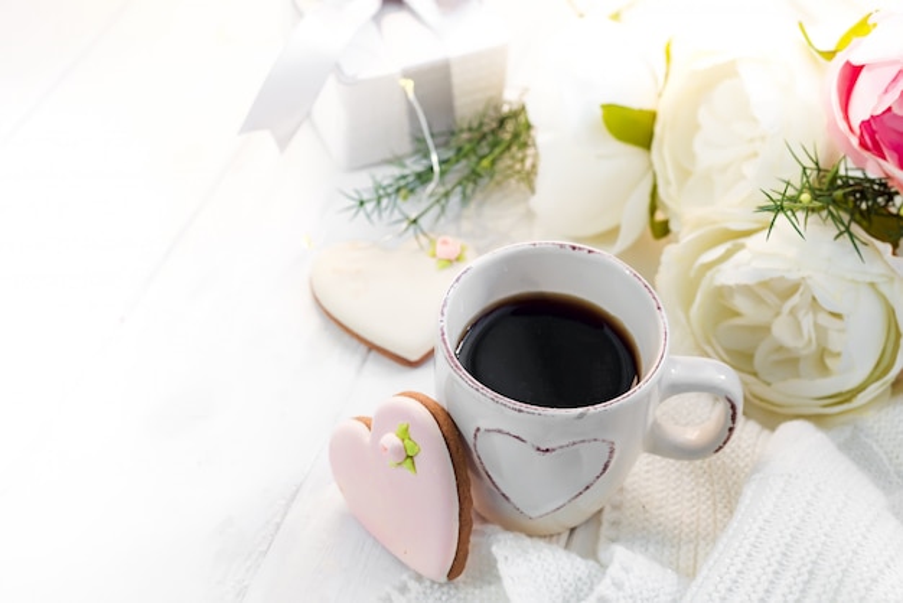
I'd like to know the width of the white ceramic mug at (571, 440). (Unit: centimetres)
About 9.6 centimetres across.
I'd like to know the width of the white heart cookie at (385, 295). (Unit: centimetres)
About 5.7 centimetres across.
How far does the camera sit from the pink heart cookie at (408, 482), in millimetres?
I'd estimate 582 millimetres.
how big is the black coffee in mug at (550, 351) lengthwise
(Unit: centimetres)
It comes to about 6.7 centimetres.
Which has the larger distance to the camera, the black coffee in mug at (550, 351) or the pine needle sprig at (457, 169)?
It's the pine needle sprig.
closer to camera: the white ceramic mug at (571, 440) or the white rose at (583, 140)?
Pretty sure it's the white ceramic mug.
